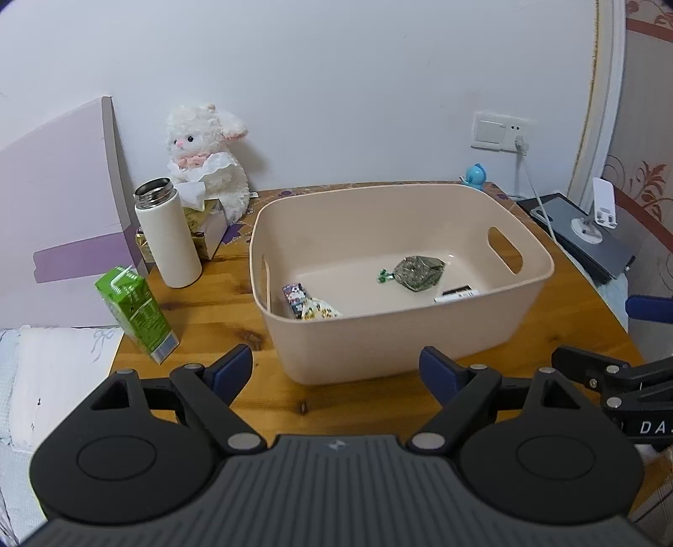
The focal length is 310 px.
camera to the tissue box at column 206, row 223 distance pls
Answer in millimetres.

~455 millimetres.

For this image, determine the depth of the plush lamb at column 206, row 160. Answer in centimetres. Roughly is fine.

~48 centimetres.

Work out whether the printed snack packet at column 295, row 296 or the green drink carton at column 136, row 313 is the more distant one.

The printed snack packet.

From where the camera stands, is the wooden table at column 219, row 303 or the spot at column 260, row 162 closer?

The wooden table at column 219, row 303.

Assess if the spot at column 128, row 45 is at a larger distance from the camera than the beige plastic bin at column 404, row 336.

Yes.

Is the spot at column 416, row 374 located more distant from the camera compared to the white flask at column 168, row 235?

No.

